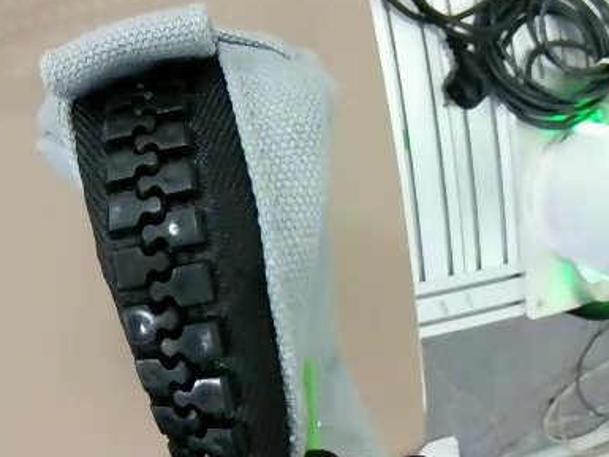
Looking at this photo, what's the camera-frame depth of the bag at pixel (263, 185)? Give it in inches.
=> I'd estimate 3.3 in.
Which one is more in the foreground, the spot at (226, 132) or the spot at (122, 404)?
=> The nearer one is the spot at (226, 132).
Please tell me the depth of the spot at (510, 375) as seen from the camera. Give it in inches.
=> It's roughly 55.5 in from the lens.
